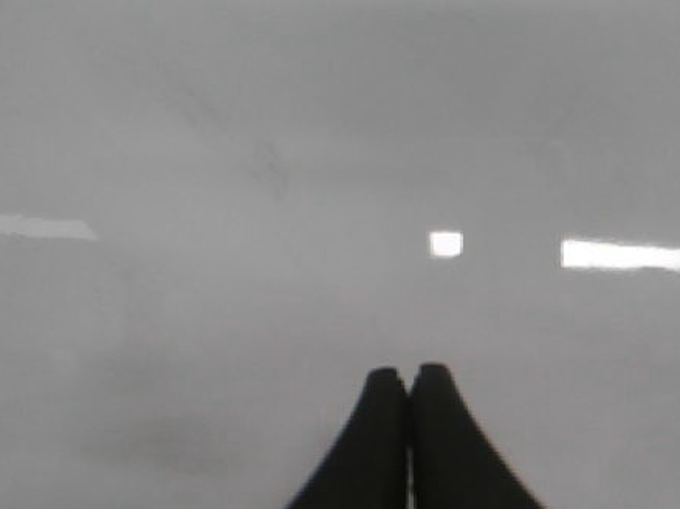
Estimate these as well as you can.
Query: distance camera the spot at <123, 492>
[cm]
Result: 19.6 centimetres, roughly.
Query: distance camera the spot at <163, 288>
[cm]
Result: 18.8 centimetres, roughly.
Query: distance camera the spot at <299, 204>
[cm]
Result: 17.8 centimetres, roughly.
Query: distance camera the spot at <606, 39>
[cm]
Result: 15.8 centimetres, roughly.
